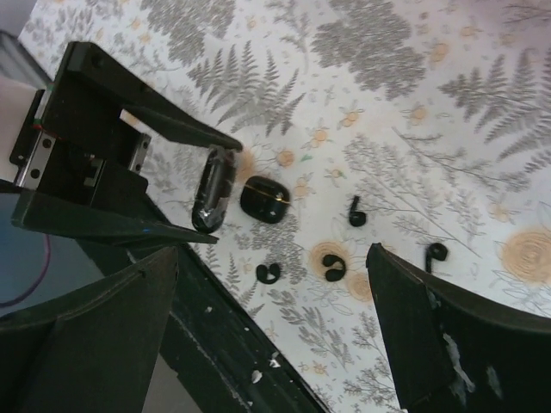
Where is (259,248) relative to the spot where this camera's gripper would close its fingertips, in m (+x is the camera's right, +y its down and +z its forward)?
(-0.016, 0.023, 0.223)

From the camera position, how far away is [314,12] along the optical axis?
353 millimetres

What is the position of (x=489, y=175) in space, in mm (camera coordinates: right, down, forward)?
(183, -29, 288)

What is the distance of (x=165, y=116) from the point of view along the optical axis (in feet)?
0.758

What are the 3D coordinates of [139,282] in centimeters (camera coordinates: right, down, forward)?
(-4.3, 2.3, 10.6)

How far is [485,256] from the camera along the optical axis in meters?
0.288

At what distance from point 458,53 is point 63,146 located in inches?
12.93

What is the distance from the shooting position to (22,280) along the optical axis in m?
0.538

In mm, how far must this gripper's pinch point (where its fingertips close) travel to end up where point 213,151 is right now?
126

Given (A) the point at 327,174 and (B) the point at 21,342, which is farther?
(A) the point at 327,174

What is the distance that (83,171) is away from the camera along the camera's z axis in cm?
23.8

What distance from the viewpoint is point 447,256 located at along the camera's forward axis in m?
0.298

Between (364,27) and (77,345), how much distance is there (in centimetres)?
35.8

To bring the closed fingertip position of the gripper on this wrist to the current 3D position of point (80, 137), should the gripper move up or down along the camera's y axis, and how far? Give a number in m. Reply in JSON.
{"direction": "up", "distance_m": 0.067}

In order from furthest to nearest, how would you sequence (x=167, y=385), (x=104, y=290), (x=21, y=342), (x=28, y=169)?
(x=167, y=385) > (x=28, y=169) > (x=104, y=290) > (x=21, y=342)

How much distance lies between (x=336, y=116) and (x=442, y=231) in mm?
150

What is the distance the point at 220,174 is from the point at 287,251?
0.147m

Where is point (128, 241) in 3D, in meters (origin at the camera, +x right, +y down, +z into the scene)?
(-0.112, 0.024, 0.256)

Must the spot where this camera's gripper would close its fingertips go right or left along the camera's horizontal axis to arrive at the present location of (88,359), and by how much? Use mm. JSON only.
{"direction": "left", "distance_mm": 42}

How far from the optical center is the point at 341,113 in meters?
0.340

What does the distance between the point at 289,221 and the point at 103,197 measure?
18.2cm

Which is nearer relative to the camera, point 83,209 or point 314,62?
point 83,209

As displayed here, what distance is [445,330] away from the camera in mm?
81

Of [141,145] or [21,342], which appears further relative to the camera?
[141,145]

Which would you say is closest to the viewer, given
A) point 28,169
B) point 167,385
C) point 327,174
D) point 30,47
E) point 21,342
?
point 21,342

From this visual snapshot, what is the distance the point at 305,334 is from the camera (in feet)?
1.147

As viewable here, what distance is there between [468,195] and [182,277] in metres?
0.323
